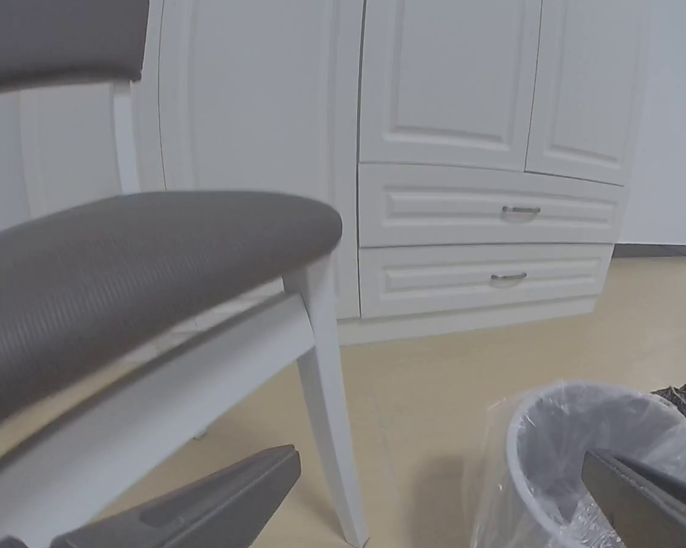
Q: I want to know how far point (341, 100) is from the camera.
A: 23.4 inches
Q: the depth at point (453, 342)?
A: 31.0 inches
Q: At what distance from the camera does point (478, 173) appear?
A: 25.6 inches
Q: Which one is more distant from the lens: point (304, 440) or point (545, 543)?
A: Point (304, 440)
